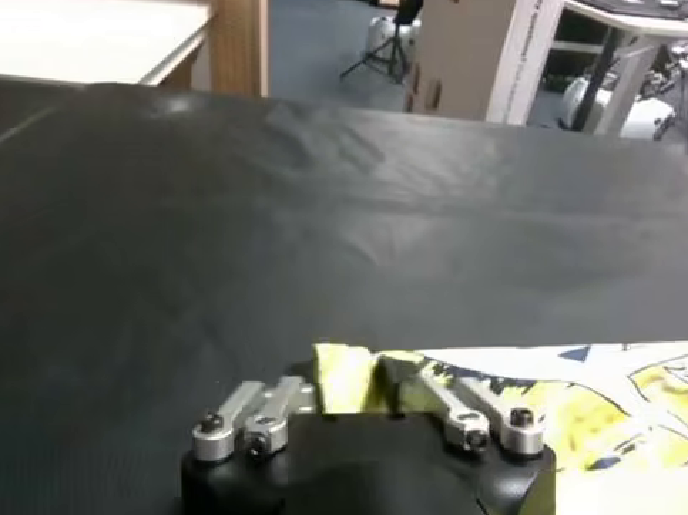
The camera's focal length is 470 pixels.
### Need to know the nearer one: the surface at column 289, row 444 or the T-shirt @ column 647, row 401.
surface at column 289, row 444

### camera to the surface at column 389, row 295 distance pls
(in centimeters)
28.1

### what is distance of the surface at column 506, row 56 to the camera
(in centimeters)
105.6

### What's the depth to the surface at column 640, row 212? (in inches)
15.6

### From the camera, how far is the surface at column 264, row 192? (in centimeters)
35.7

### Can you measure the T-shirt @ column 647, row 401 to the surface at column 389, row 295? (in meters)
0.138

